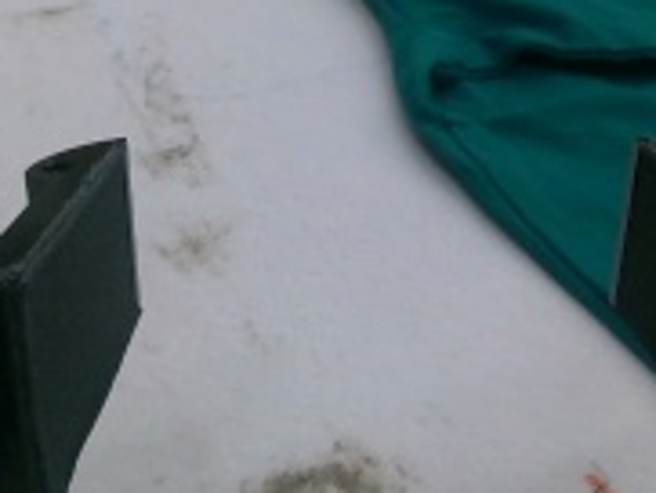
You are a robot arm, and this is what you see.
Question: Which lies at a shorter distance from the camera: pixel (429, 291) or pixel (56, 230)?
Answer: Pixel (56, 230).

Question: distance camera pixel (19, 135)
I need it in cm.
Answer: 22.6 cm.

Question: Out of pixel (520, 219) and pixel (299, 396), which is closer in?
Answer: Pixel (299, 396).

Question: What is the distance between the camera and pixel (480, 422)? I need it in cm.
Answer: 16.5 cm.

Question: Is pixel (378, 483) nearer than 24 cm to the camera or not? Answer yes or no.
Answer: Yes.

Question: Say how far pixel (299, 396) is from pixel (480, 422). I need it in cm.
Answer: 3.7 cm.

